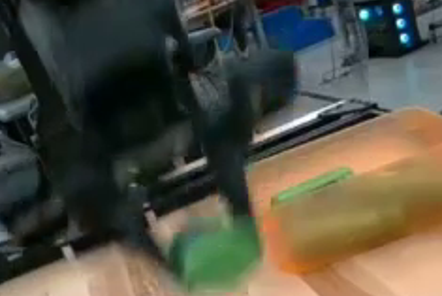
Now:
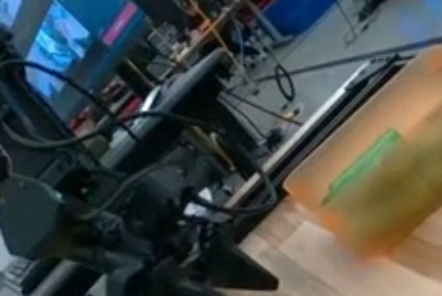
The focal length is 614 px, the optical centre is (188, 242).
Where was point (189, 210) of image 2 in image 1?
hidden
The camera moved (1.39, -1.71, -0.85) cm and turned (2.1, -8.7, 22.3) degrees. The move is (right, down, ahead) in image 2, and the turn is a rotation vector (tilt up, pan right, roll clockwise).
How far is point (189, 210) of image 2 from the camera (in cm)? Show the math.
In image 1: hidden, so can't triangulate
Depth by eye ≈ 61.5 cm
